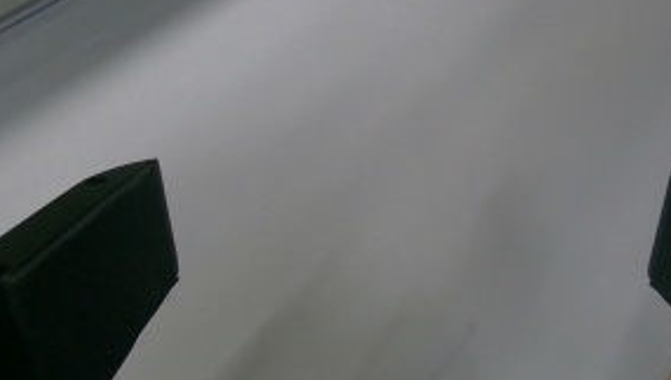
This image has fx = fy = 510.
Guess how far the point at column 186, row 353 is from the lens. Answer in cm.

Estimated at 13.2 cm.

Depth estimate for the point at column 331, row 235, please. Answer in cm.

About 14.7 cm.

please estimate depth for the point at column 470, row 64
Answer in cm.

Depth: 18.1 cm.

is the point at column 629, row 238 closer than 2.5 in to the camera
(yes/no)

No.

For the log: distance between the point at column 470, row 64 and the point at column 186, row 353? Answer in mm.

Roughly 132 mm in a straight line.

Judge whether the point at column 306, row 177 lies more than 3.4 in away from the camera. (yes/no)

Yes.

